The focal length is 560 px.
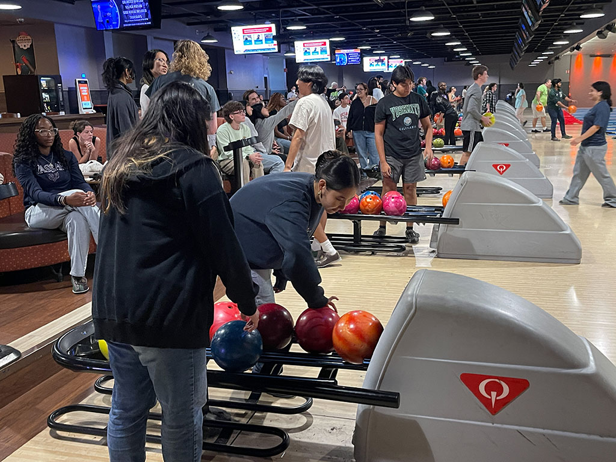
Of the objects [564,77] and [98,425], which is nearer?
[98,425]

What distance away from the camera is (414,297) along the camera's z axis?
74.2 inches

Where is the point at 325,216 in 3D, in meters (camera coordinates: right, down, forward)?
(0.15, -0.12, 4.68)

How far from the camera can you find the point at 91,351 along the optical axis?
8.08 ft

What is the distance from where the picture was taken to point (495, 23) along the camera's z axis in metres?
18.5

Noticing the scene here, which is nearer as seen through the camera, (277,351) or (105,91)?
(277,351)

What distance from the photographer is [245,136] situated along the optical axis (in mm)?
6434

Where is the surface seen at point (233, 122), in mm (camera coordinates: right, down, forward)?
(-832, -1217, 6266)

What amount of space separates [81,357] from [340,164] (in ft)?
4.44

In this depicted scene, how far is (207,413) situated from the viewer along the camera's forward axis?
8.02ft

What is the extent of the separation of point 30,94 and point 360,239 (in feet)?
24.4

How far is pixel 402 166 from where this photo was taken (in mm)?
5066

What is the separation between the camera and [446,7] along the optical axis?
15.3 metres

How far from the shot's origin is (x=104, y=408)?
2441 millimetres

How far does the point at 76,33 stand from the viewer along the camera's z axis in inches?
546

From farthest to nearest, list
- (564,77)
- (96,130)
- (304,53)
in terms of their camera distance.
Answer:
(564,77)
(304,53)
(96,130)

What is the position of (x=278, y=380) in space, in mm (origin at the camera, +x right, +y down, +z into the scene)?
(-108, 545, 2037)

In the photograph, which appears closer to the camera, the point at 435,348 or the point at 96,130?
the point at 435,348

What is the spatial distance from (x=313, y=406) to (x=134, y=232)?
4.60 feet

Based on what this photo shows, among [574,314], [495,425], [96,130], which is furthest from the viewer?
[96,130]

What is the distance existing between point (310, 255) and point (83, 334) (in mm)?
1103

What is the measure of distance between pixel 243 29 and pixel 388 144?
11515 millimetres

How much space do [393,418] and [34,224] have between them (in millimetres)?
3136
